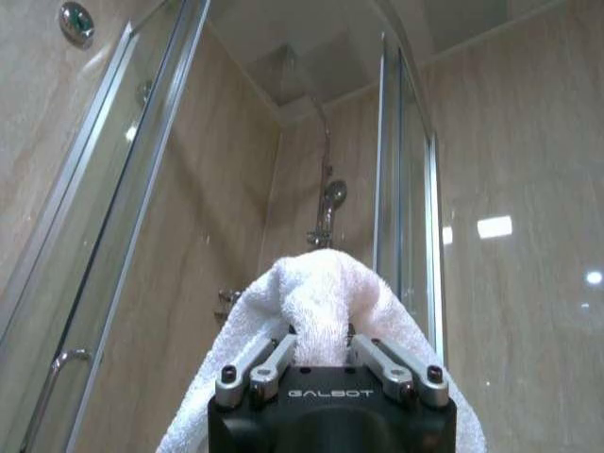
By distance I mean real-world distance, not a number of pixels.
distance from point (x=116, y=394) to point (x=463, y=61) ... 158.2 centimeters.
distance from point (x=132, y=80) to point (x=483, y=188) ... 123.1 centimeters.
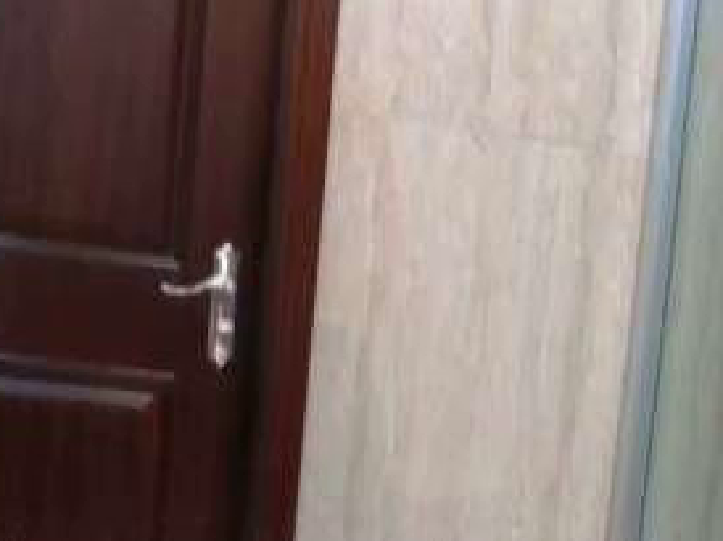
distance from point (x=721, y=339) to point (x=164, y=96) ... 82.9 centimeters.
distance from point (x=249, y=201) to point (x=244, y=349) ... 17.2 centimeters.
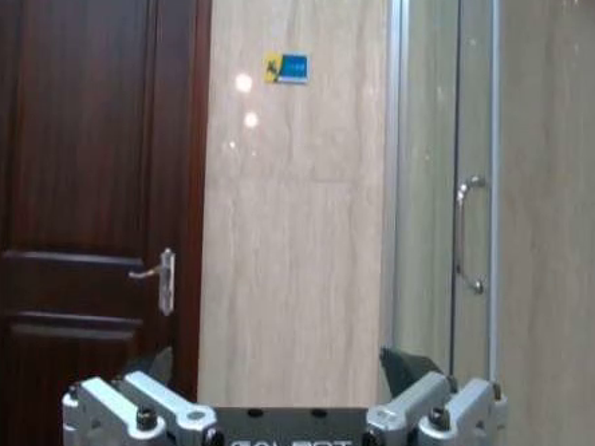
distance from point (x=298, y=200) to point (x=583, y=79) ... 85.2 centimeters.
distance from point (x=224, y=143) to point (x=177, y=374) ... 48.9 centimeters.
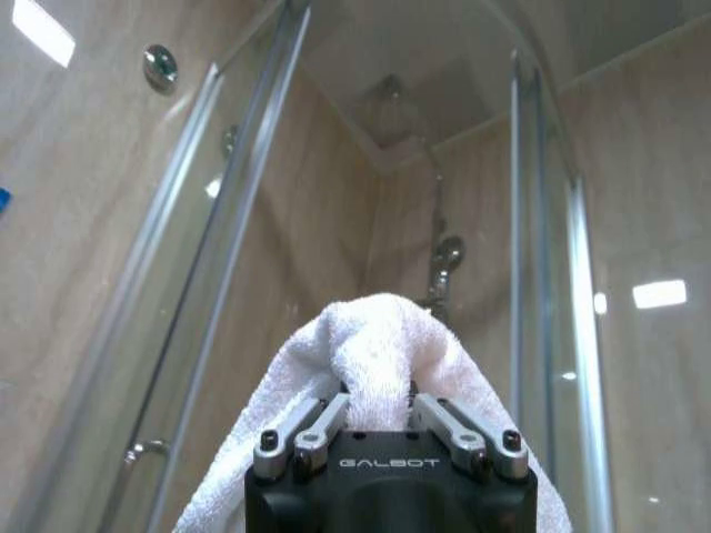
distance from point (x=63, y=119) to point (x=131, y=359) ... 44.8 centimeters.
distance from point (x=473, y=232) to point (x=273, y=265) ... 71.1 centimeters.
